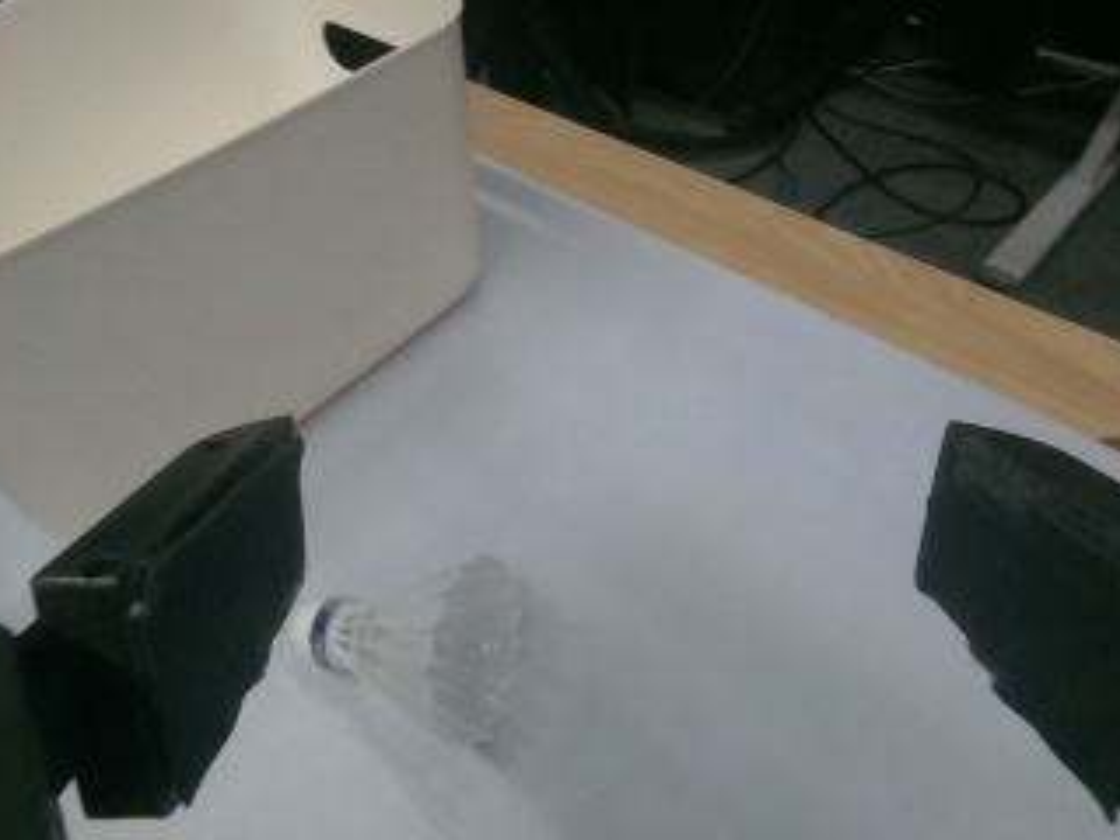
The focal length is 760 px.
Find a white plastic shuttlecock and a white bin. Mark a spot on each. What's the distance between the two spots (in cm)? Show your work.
White plastic shuttlecock: pixel (428, 642), depth ~ 23.3 cm
White bin: pixel (134, 222), depth ~ 23.7 cm
Difference in the image plane ~ 16.0 cm
Depth difference = 23.7 - 23.3 = 0.4 cm
Total distance = sqrt(difference in the image plane**2 + depth difference**2) = sqrt(16.0**2 + 0.4**2) = 16.0 cm
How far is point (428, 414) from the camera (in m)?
0.362
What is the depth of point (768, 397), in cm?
35.8
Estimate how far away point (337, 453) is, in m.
0.350
